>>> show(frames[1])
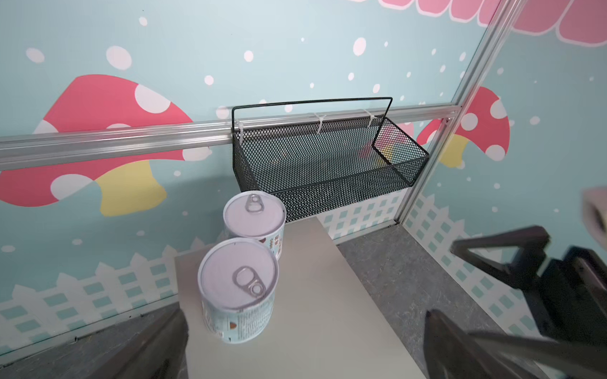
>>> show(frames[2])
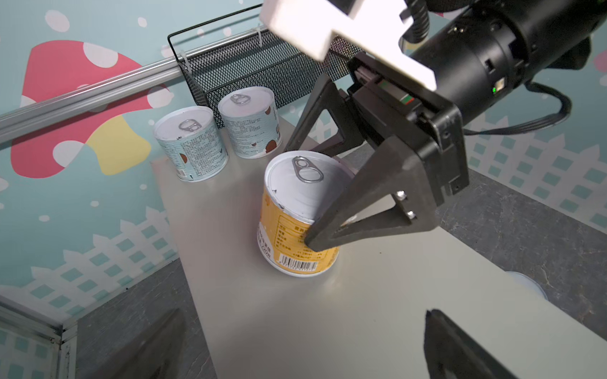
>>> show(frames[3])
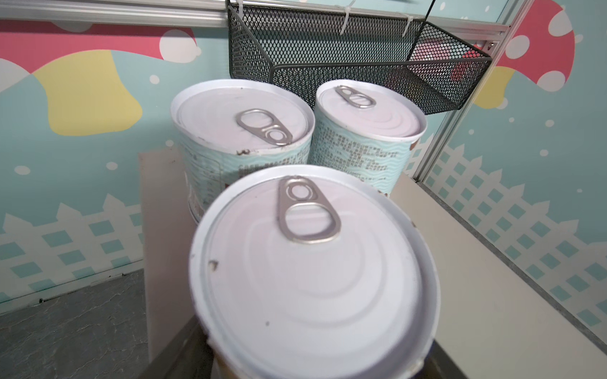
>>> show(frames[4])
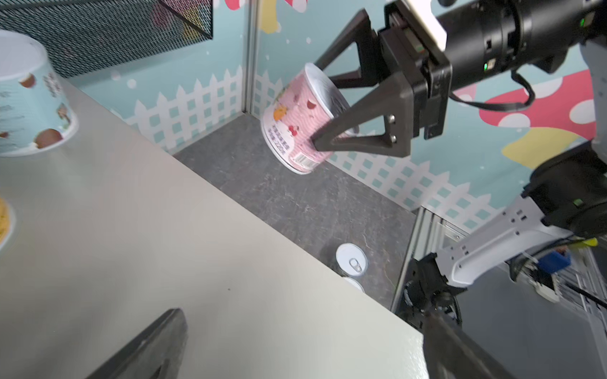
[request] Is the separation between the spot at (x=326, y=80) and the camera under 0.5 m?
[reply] yes
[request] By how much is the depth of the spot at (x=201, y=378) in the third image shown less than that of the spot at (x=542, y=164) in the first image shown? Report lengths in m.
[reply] 0.506 m
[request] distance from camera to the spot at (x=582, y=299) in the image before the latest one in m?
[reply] 0.569 m
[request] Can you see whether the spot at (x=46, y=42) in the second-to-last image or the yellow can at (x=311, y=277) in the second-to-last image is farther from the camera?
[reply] the spot at (x=46, y=42) in the second-to-last image
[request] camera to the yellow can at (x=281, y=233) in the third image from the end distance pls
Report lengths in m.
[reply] 0.165 m
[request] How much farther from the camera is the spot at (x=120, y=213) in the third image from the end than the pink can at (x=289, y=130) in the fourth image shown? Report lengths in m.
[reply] 0.358 m
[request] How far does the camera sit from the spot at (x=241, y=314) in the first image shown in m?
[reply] 0.208 m
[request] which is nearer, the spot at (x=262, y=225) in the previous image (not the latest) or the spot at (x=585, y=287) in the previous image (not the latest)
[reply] the spot at (x=262, y=225) in the previous image (not the latest)
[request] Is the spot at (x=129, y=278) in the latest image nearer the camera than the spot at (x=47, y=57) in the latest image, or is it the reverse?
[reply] the spot at (x=129, y=278) in the latest image
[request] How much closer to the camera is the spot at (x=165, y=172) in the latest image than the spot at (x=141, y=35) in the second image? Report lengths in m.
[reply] 0.220 m
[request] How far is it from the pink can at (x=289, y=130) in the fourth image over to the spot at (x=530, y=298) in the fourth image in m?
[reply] 0.851 m
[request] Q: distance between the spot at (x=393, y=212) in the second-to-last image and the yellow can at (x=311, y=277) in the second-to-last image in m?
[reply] 0.042 m
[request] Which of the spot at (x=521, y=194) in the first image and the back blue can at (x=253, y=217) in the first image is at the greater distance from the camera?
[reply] the spot at (x=521, y=194) in the first image
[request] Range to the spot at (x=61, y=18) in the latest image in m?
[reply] 0.269 m
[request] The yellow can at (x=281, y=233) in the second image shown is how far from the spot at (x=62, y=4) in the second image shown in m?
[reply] 0.520 m
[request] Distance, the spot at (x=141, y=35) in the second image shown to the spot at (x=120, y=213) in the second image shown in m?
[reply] 0.371 m
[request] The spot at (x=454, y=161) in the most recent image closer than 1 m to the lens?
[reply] yes
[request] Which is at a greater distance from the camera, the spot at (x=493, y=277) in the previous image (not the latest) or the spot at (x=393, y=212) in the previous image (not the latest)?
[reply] the spot at (x=493, y=277) in the previous image (not the latest)
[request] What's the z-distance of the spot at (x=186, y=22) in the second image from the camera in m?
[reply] 0.473 m
